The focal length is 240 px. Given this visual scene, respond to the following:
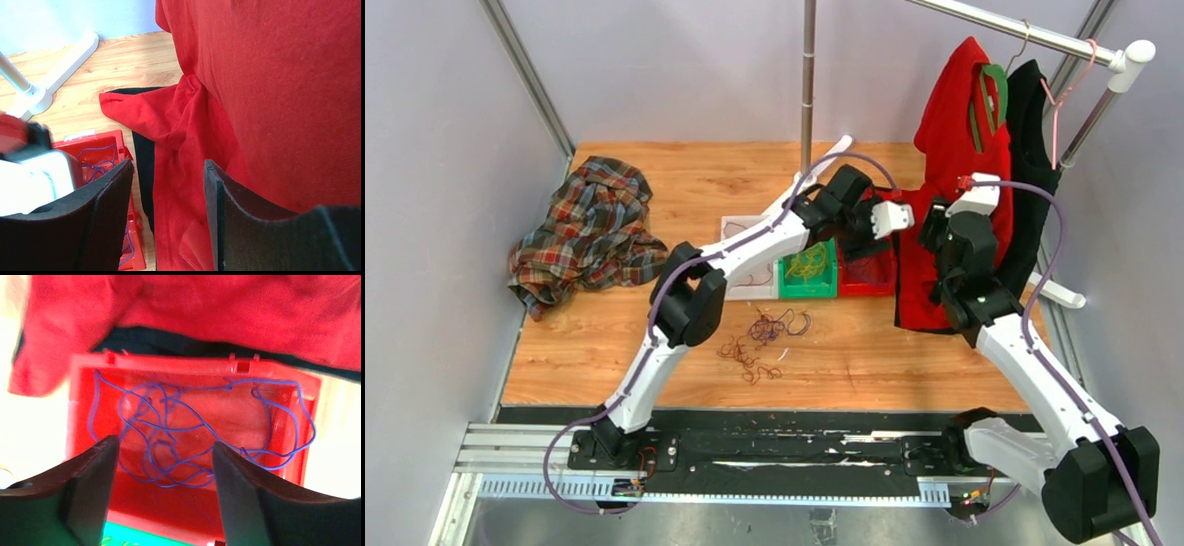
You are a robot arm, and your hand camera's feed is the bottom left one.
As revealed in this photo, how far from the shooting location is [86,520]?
0.09 meters

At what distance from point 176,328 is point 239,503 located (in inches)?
6.35

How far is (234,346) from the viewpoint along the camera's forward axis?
0.20m

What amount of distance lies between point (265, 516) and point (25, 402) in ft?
0.98

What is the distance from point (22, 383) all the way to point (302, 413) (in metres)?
0.26

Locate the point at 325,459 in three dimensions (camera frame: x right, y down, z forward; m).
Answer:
(0.122, 0.041, 0.211)

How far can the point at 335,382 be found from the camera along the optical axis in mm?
208

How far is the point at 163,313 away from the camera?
0.22 meters

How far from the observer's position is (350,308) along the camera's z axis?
182 millimetres

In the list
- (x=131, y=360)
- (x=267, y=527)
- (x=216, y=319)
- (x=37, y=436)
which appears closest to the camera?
(x=267, y=527)

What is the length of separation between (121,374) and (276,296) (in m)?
0.14

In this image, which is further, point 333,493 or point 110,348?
point 110,348

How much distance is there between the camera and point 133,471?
23.9 cm

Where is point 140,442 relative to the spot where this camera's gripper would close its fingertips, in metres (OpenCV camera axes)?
(-0.031, 0.012, 0.093)

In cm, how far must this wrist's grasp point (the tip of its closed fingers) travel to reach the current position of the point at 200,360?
5.6

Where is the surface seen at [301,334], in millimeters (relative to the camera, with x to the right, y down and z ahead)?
(89, -56, 186)

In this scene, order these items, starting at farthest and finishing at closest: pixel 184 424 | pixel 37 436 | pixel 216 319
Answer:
pixel 37 436, pixel 184 424, pixel 216 319

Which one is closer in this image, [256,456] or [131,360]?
[131,360]

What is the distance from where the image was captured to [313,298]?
0.18 meters

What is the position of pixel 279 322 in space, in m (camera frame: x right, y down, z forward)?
(0.075, -0.067, 0.190)

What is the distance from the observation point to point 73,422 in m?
0.18

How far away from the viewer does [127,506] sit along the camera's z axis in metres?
0.18

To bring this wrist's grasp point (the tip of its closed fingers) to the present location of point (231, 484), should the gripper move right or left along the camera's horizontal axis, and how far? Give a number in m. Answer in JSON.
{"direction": "right", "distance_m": 0.032}

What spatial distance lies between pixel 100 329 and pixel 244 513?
0.671 ft

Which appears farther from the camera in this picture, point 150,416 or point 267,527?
point 150,416

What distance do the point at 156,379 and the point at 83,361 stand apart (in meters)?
0.07

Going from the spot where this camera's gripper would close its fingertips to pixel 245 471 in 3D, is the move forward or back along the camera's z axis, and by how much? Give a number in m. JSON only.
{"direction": "back", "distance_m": 0.053}
